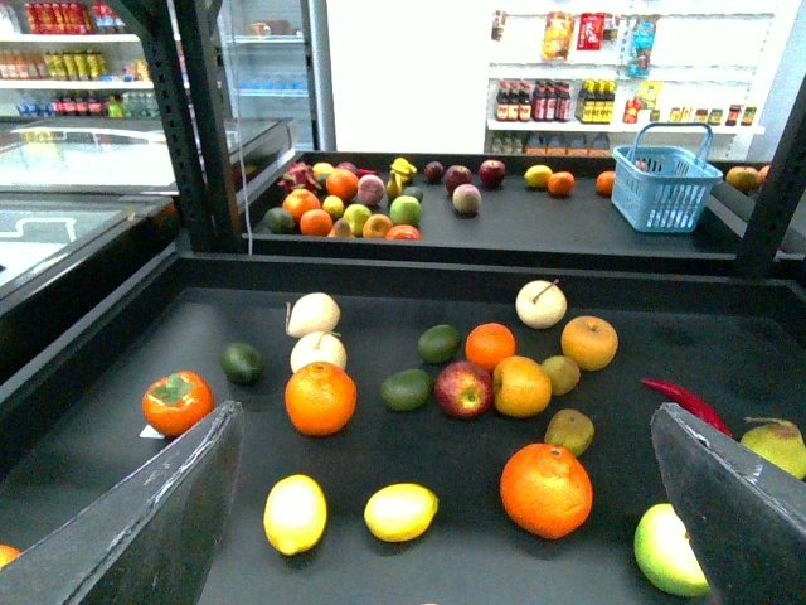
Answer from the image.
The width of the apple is 3.2 inches.
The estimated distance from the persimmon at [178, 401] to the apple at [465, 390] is 15.4 inches.
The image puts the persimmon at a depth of 26.4 inches.
